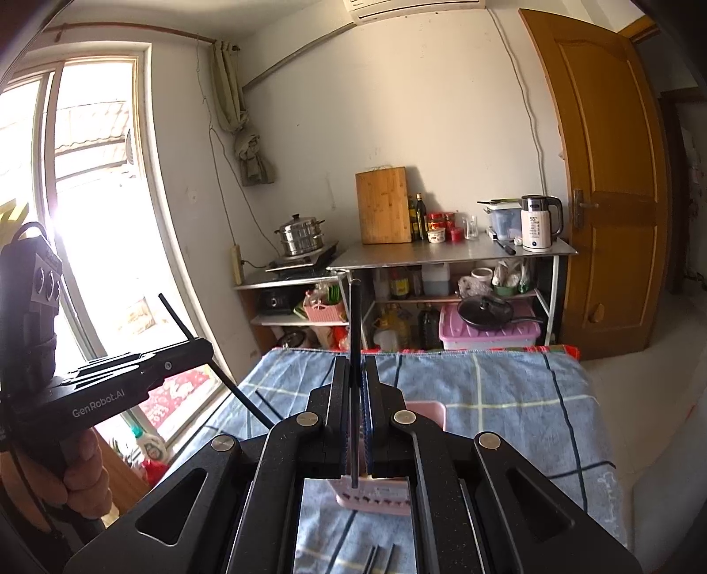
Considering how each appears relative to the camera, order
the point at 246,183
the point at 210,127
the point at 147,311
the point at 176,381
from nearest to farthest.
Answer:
the point at 210,127
the point at 246,183
the point at 176,381
the point at 147,311

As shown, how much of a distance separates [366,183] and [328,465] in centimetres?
164.3

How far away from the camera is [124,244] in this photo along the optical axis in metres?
2.235

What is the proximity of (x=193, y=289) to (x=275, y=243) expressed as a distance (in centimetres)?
73.3

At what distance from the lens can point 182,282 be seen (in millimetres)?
1317

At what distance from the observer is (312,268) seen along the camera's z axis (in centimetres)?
141.4

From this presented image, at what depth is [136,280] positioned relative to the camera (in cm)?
280.8

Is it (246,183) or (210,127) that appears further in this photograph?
(246,183)

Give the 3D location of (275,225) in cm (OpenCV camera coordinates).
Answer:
(-54.8, -51.3, 186.6)

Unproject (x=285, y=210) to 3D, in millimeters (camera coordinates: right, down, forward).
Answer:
(-462, -601, 1807)

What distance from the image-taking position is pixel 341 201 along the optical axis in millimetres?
1671

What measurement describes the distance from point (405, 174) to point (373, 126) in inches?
14.45

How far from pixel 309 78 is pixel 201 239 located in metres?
1.256

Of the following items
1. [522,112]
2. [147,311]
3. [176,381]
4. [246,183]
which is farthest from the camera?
[147,311]

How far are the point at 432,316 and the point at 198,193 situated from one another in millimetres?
1593

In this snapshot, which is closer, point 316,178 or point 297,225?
point 297,225

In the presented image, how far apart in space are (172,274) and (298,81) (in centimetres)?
146.7

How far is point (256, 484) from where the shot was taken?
0.166ft

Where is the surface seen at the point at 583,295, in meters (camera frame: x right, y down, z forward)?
(1.216, -0.005, 1.044)

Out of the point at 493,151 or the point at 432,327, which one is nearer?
the point at 493,151

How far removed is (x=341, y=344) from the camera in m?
1.675

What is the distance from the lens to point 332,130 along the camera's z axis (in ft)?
4.863

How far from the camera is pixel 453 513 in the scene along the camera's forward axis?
4.2cm
